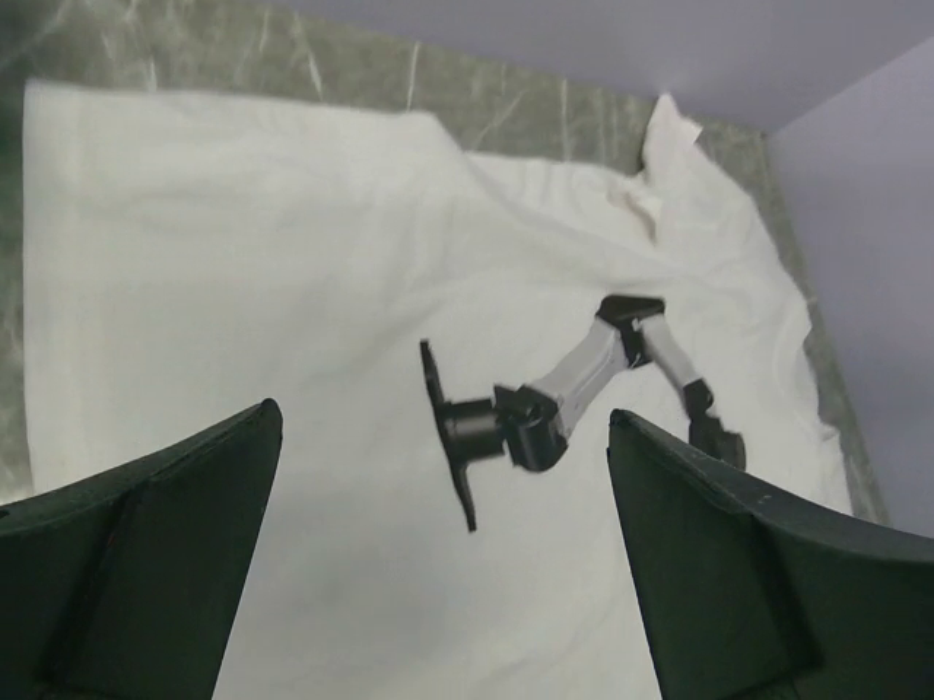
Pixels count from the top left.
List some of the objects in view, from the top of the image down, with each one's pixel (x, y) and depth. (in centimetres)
white cloth: [193, 260]; 29.8 cm
gray black articulated mount: [534, 422]; 38.9 cm

